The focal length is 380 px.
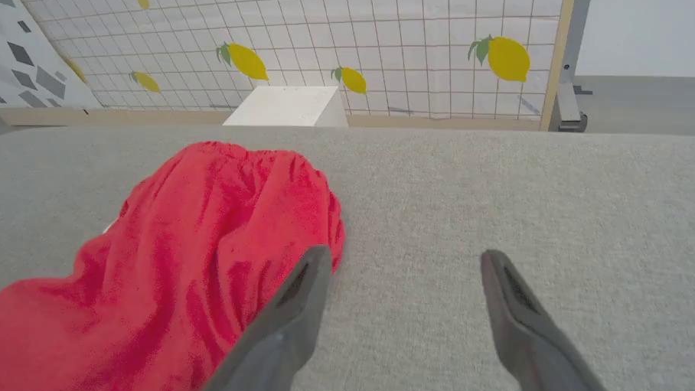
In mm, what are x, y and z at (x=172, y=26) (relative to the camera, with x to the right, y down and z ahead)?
(-390, -380, 919)

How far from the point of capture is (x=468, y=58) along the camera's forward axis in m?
0.737

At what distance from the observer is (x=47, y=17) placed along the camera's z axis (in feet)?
3.342

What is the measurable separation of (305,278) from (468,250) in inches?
6.25

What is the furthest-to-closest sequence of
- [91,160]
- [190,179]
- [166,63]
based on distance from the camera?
[166,63], [91,160], [190,179]

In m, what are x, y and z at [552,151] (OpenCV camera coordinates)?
(0.166, -0.036, 0.294)

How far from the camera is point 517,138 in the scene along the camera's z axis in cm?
31.8

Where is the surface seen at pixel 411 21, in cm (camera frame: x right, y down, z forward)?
(12.3, -32.9, 73.0)

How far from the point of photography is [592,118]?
2.865 feet

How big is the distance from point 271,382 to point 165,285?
0.518 ft

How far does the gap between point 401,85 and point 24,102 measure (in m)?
1.244

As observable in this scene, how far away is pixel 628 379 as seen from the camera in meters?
0.156

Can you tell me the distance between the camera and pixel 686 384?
0.149 meters

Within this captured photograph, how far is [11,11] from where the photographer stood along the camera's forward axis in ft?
3.394

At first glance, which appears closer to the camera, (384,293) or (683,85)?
(384,293)

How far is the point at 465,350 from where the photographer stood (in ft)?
0.601

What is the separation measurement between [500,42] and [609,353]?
0.661 meters

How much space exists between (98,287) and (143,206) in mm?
51

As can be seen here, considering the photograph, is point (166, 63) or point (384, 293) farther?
point (166, 63)

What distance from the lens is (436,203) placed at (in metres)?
0.265

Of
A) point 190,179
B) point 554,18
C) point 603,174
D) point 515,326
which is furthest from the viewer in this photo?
point 554,18

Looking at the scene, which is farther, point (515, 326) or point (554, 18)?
point (554, 18)

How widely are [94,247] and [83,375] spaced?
0.085m
